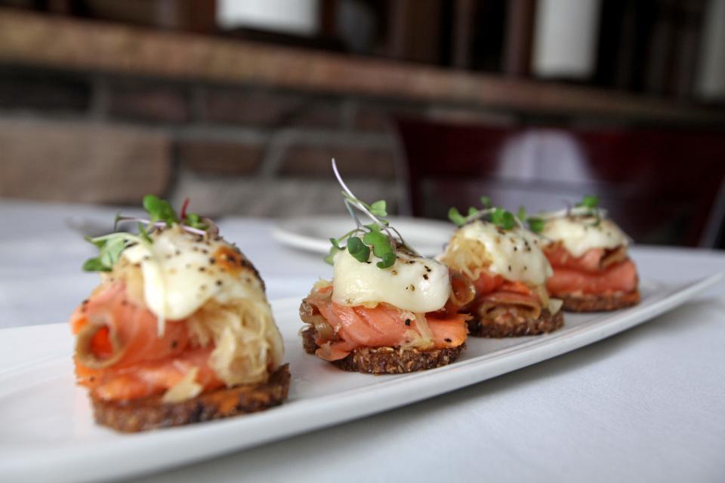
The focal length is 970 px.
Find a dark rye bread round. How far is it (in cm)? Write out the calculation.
Pixel: (193, 407)
Opposite edges: (97, 421), (288, 388)
Size in pixels = √((288 - 97)² + (421 - 388)²) = 194 px
Physical size ≈ 5.0 cm
Distance = focal length · physical size / size in pixels = 970 · 5.0 / 194 = 25.0 cm
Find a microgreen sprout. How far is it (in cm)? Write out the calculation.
Pixel: (145, 231)
Opposite edges: (83, 264), (205, 217)
Size in pixels = √((205 - 83)² + (264 - 217)²) = 131 px
Physical size ≈ 3.8 cm
Distance = focal length · physical size / size in pixels = 970 · 3.8 / 131 = 28.1 cm
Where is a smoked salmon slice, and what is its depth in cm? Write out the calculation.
Pixel: (381, 327)
Opposite edges: (306, 300), (467, 330)
Size in pixels = √((467 - 306)² + (330 - 300)²) = 164 px
Physical size ≈ 5.2 cm
Distance = focal length · physical size / size in pixels = 970 · 5.2 / 164 = 30.8 cm
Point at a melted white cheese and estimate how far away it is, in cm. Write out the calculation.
Pixel: (188, 275)
Opposite edges: (121, 255), (263, 293)
Size in pixels = √((263 - 121)² + (293 - 255)²) = 147 px
Physical size ≈ 4.0 cm
Distance = focal length · physical size / size in pixels = 970 · 4.0 / 147 = 26.4 cm
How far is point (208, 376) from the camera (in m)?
0.26
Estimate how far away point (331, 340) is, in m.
0.31
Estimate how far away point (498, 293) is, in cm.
36.1
